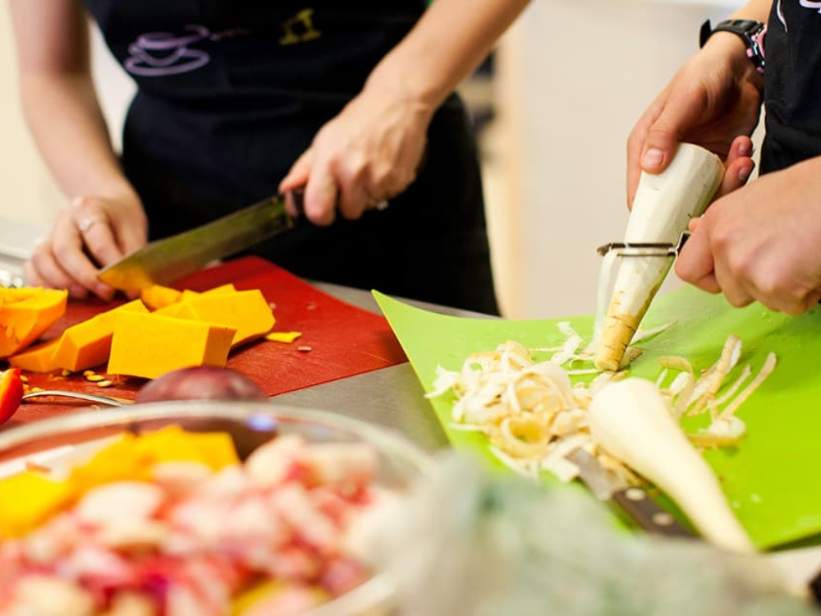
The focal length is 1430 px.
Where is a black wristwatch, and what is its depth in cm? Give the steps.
Location: (745, 34)
Edges: (703, 23), (763, 46)
Span in the image = sqrt((763 - 703)^2 + (46 - 23)^2) = 64 px
Real span: about 5.5 cm
Distance = focal length * real span / span in the image = 1430 * 5.5 / 64 = 122.9 cm
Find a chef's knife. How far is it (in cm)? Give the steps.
Location: (200, 245)
Edges: (103, 282), (300, 204)
Span in the image = sqrt((300 - 103)^2 + (282 - 204)^2) = 212 px
Real span: about 19.7 cm
Distance = focal length * real span / span in the image = 1430 * 19.7 / 212 = 132.9 cm
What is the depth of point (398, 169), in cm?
142.0
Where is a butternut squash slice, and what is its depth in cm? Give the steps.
Location: (166, 344)
Edges: (112, 347), (233, 337)
Span in the image = sqrt((233 - 112)^2 + (347 - 337)^2) = 121 px
Real span: about 9.5 cm
Distance = focal length * real span / span in the image = 1430 * 9.5 / 121 = 112.3 cm
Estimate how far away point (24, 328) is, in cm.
118.0
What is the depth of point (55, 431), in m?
0.810
